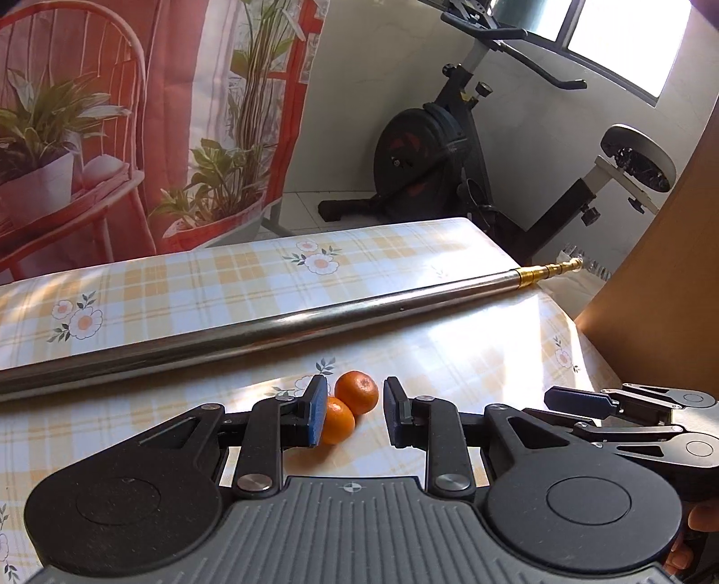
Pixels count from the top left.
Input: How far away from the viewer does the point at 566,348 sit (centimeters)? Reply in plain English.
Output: 39.5 cm or so.
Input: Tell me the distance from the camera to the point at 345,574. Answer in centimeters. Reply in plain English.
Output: It's about 3.8 cm away.
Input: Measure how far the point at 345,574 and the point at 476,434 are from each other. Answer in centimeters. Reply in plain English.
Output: ~6.8 cm
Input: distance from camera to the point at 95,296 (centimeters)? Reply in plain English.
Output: That's 26.9 cm.
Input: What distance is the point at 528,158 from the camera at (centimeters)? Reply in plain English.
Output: Its depth is about 103.6 cm.
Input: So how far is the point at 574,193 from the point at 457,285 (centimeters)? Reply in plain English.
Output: roughly 59.6 cm
